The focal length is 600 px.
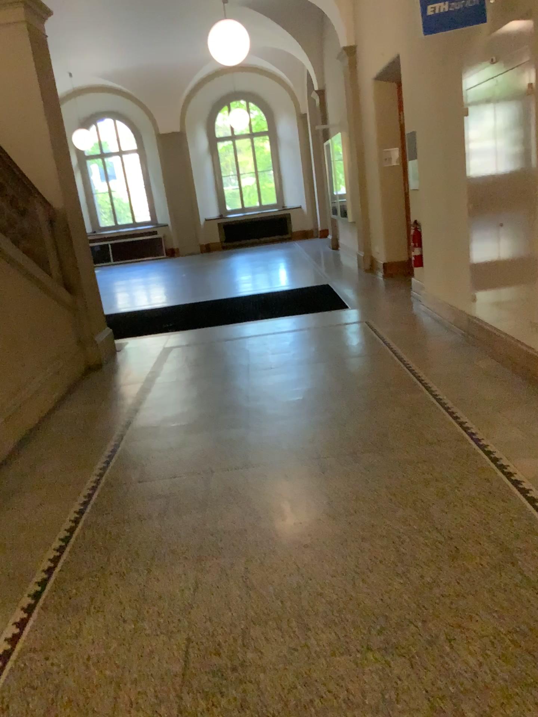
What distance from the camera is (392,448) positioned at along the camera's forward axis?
3240 mm

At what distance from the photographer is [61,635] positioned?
214cm

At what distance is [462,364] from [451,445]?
1.34 metres

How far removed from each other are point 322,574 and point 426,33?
3.44 meters

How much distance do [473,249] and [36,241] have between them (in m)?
3.42

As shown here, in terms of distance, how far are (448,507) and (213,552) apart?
3.40 ft

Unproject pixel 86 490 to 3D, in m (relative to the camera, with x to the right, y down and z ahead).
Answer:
(-0.97, 0.75, 3.22)

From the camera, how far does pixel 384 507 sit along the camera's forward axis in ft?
8.79

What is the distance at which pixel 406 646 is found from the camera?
6.15 ft

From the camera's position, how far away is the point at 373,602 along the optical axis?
2.09 m

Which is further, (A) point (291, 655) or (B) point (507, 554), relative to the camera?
(B) point (507, 554)

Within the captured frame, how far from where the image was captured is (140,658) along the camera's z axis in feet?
6.48

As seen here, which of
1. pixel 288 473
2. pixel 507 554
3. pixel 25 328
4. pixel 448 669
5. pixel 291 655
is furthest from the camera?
pixel 25 328

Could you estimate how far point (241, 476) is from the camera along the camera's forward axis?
10.4 feet

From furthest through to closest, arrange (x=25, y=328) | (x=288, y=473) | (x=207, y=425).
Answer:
1. (x=25, y=328)
2. (x=207, y=425)
3. (x=288, y=473)

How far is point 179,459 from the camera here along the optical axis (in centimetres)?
345

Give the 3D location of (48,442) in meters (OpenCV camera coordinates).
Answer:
(-1.46, 0.61, 3.96)

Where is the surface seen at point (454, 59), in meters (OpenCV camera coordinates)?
(1.31, -2.05, 4.19)

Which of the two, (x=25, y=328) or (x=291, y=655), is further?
(x=25, y=328)

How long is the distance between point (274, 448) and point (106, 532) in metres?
1.07

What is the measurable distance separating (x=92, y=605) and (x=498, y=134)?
3.56 meters

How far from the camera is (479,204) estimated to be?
166 inches
